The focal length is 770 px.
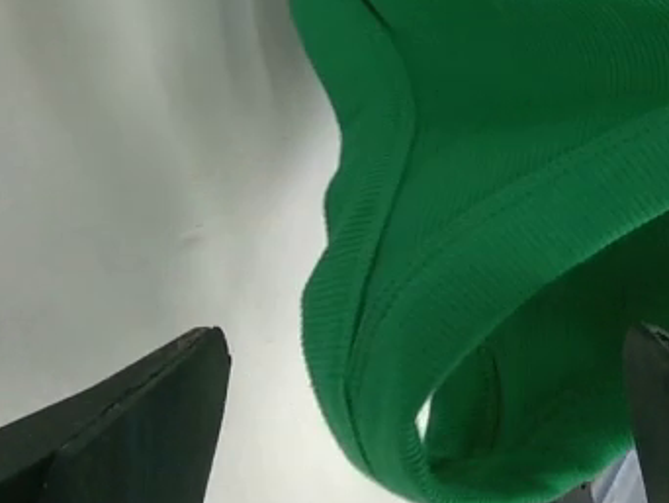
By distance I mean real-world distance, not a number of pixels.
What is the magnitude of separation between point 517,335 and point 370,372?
1.80 inches

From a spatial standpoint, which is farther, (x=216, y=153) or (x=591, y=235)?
(x=216, y=153)

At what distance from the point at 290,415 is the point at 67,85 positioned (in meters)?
0.128

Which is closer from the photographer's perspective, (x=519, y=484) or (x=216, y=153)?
(x=519, y=484)

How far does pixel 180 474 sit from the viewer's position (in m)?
0.125

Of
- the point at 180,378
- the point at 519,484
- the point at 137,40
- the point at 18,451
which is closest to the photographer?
the point at 18,451

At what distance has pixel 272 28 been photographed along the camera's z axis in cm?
26.9

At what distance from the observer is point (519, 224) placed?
13.3 cm

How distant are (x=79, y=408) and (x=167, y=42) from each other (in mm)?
152

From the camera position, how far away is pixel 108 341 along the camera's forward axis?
213 mm

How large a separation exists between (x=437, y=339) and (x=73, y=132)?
12.0 centimetres

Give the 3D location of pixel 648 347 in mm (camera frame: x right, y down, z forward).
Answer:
(55, 17, 128)

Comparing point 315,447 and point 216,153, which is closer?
point 216,153

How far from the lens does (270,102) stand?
266mm

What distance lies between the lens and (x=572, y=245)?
12.8 cm

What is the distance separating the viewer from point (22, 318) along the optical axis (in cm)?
19.5

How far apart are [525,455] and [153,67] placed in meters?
0.150

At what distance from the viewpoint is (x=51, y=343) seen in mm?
200

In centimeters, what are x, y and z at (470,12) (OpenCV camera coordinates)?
(2.9, -5.0, 15.9)

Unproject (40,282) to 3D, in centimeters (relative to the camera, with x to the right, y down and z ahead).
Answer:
(-7.3, 0.8, 19.8)

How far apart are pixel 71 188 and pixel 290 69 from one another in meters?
0.099

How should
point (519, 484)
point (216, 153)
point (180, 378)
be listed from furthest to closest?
point (216, 153)
point (519, 484)
point (180, 378)

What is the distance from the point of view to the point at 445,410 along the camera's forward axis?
18.0 centimetres
